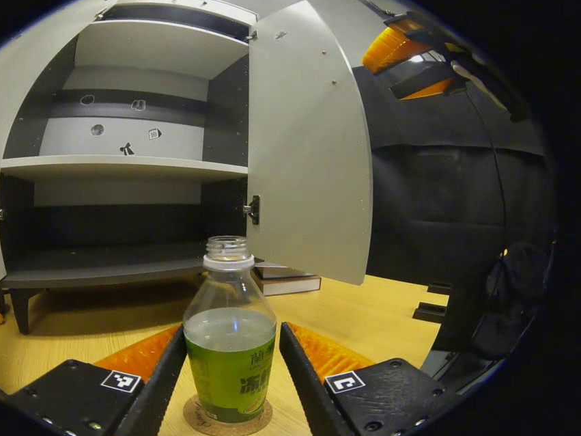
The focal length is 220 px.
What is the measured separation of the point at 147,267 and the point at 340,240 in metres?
0.33

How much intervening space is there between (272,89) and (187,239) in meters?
0.52

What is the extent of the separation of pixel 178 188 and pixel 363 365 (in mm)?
648

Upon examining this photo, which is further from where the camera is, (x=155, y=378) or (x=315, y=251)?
(x=315, y=251)

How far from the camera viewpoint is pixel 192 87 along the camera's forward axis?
59.4cm

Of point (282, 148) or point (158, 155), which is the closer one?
point (282, 148)

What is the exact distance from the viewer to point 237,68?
0.50 meters

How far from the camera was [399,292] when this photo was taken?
585 millimetres

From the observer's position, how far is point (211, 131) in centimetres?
59.8

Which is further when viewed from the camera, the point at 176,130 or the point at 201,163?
the point at 176,130

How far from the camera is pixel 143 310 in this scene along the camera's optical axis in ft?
1.19

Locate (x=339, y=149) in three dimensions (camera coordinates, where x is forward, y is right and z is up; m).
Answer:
(0.318, 0.079, 0.117)

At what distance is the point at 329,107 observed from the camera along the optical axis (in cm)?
31.9

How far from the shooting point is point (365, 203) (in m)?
0.30

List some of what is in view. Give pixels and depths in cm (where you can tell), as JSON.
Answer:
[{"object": "round cork coaster", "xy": [228, 430]}, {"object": "wooden table", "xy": [366, 317], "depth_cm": 44.6}]

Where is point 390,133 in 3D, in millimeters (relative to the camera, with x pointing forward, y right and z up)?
(1075, 593, 538)

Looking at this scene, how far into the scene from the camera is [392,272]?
1.15 m

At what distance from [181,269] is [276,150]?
0.30m
